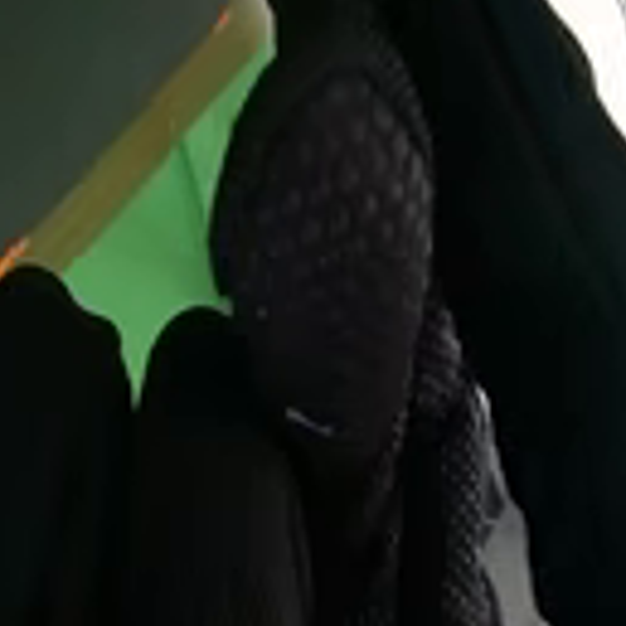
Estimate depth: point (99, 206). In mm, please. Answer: The camera is separated from point (99, 206) by 370 millimeters.
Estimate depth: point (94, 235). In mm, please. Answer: The camera is separated from point (94, 235) by 406 millimeters.
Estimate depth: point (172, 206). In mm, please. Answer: The camera is separated from point (172, 206) by 1263 millimeters.
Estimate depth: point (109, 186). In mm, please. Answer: The camera is separated from point (109, 186) by 360 millimeters.
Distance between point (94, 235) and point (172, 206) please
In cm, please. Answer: Point (94, 235) and point (172, 206) are 87.9 centimeters apart.
